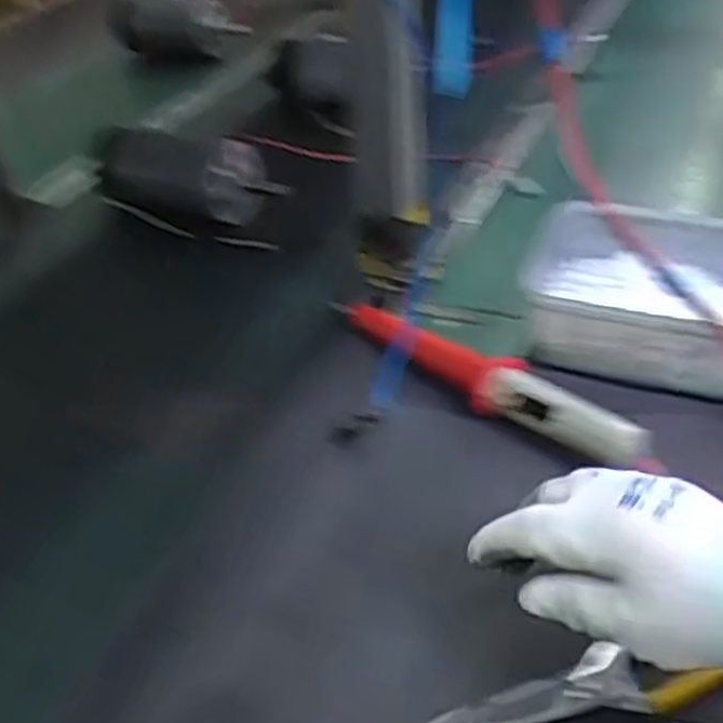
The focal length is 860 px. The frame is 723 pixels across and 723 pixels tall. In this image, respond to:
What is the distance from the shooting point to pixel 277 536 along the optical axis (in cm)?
54.4

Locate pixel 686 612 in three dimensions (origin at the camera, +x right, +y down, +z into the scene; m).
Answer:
(0.127, 0.098, 0.330)

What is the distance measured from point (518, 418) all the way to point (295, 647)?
21.1 cm

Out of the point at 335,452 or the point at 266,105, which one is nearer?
the point at 335,452

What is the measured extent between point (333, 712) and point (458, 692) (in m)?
0.064

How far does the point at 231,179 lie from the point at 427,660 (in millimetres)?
569

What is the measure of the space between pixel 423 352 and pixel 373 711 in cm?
28.1

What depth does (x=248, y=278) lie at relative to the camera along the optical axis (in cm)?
80.1

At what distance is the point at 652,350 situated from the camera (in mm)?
593

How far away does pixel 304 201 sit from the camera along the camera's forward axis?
86.2 cm

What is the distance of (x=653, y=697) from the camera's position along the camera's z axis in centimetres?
42.1

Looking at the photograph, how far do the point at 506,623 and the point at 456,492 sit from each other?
3.92 inches

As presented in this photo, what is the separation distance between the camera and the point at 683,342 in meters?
0.576

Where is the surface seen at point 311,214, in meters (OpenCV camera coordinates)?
(-0.049, -0.146, 0.853)

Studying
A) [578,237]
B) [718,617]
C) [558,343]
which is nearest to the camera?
[718,617]

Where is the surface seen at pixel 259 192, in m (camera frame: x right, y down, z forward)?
(-0.103, -0.171, 0.874)

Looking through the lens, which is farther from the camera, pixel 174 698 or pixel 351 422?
pixel 351 422

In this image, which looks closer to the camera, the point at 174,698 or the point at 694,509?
the point at 694,509

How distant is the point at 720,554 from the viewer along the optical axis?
0.335 meters

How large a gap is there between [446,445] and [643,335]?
0.157m

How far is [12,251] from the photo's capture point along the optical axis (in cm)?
92.3

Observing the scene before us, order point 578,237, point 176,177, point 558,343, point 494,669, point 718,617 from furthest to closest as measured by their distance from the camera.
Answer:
point 176,177, point 578,237, point 558,343, point 494,669, point 718,617

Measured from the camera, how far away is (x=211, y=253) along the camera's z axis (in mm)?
848
